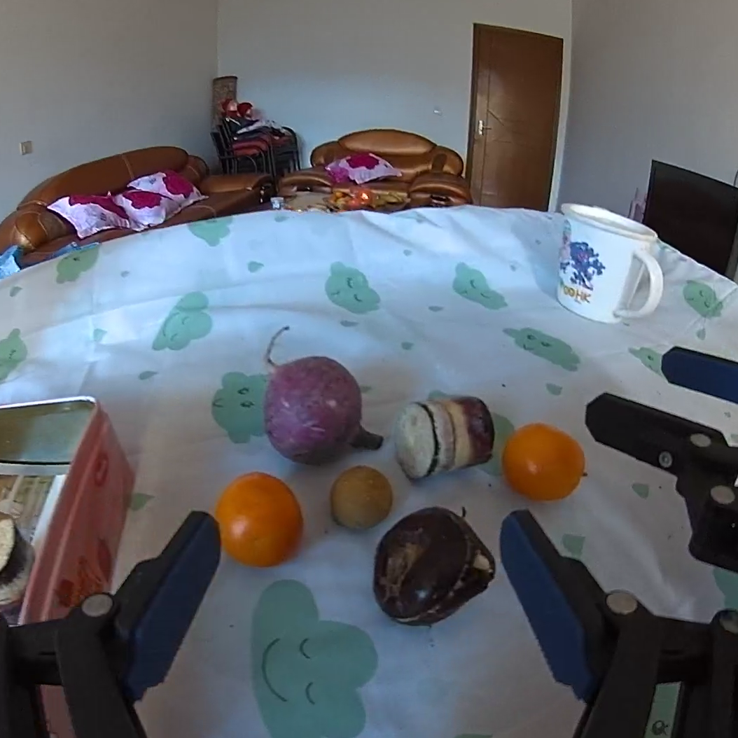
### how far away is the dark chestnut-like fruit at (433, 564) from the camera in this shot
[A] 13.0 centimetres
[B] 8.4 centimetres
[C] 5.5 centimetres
A

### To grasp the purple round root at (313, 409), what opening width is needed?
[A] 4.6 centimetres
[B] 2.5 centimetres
A

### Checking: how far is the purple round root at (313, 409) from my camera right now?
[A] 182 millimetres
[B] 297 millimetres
A

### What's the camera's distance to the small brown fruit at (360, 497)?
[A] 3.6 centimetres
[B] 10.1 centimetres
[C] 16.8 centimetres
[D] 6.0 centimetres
C

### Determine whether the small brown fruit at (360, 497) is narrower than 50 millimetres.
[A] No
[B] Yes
B

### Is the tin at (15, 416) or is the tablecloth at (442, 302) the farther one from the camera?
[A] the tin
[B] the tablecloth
B

